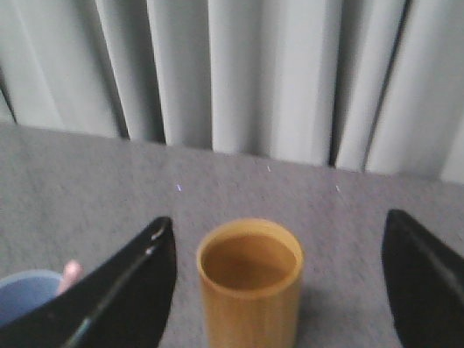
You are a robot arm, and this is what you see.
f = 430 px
How far are the gripper fingertips from the blue cup @ (26, 290)? I need it in inches. No need to be exact. Leave out the unit.
13
Measured only along the gripper's pointing direction, how far away from the fingertips is the wooden cup @ (249, 259)? I need it in inches. No need to be exact. Leave out the unit.
8
how far up or down should you move the gripper, in its own frame, to line up on the wooden cup @ (249, 259)? I need it in inches. No need to be exact. Leave out the unit. Positive means down.
6
The wooden cup @ (249, 259), left of the hand or right of it?
left
